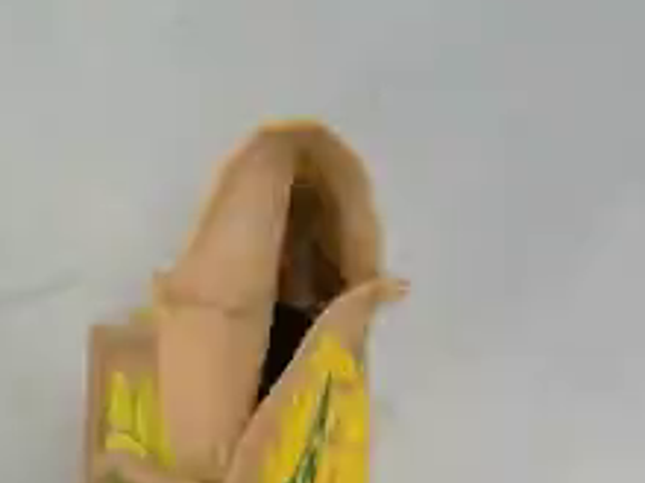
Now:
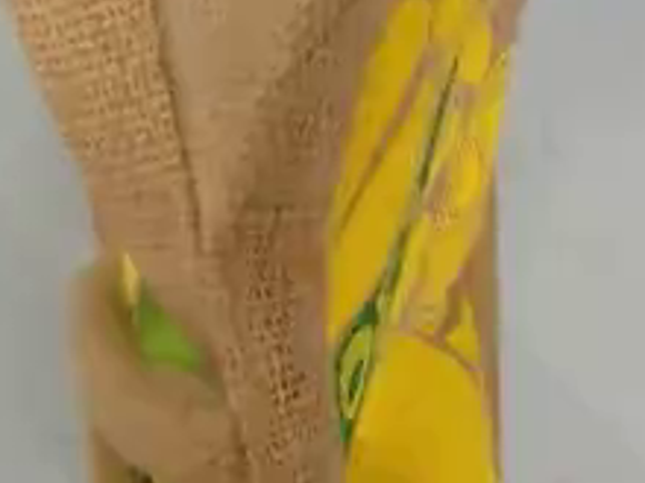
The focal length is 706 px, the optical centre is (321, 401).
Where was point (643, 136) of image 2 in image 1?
[455, 411]
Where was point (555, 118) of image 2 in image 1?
[394, 396]
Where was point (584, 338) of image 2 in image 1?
out of view
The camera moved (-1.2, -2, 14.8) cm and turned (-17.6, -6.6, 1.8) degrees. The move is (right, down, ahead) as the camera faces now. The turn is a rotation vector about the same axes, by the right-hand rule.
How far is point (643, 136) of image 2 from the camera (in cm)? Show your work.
In image 1: (455, 411)
Lens distortion: small
Corrected for the turn = (455, 411) rotated by (17.6, 6.6, -1.8) degrees = (547, 179)
Shift in x = 547 - 643 = -96 px
Pixels from centre = 547 - 321 = 226 px
Depth = (focal length * move right - pixels from centre * move ahead) / shift = (706 * (-1.2) - 226 * 14.8) / (-96) = (-847.2 - 3344.8) / (-96) = -4192 / (-96) = 43.7 cm
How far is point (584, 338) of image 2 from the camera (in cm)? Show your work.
In image 1: out of view, so can't triangulate
Depth by eye ≈ 45.9 cm
